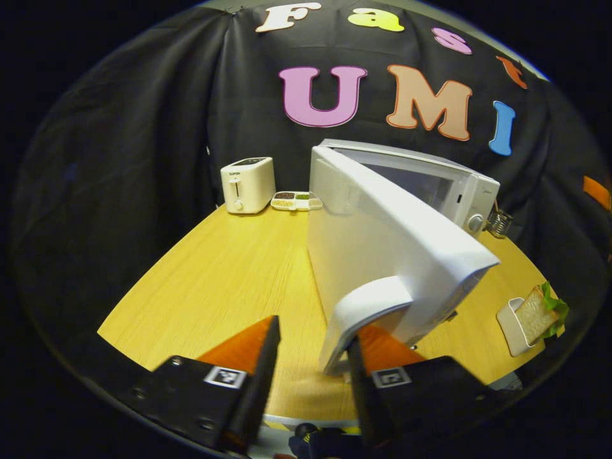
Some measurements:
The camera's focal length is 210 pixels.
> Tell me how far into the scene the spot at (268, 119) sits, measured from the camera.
663 mm
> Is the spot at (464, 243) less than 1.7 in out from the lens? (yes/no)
no
